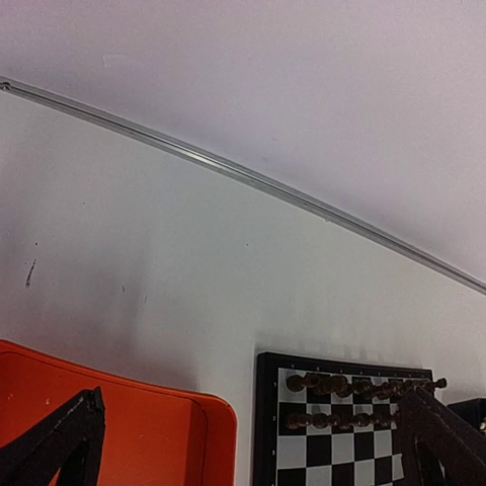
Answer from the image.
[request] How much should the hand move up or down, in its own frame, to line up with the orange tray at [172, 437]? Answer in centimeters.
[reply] 15.9 down
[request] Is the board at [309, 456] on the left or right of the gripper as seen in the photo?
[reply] right
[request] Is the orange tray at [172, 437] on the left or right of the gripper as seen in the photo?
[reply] left
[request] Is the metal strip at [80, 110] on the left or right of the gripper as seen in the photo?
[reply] left
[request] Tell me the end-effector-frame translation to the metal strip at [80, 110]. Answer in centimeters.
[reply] 20.6 left, 7.1 up, 32.8 forward
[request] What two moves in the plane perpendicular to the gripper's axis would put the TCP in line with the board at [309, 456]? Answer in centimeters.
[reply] 5.4 right, 21.4 down
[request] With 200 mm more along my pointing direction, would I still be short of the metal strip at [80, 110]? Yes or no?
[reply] yes
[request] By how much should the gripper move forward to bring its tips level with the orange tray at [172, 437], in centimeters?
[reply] 8.6
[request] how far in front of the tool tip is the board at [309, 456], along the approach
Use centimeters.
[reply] 10.0
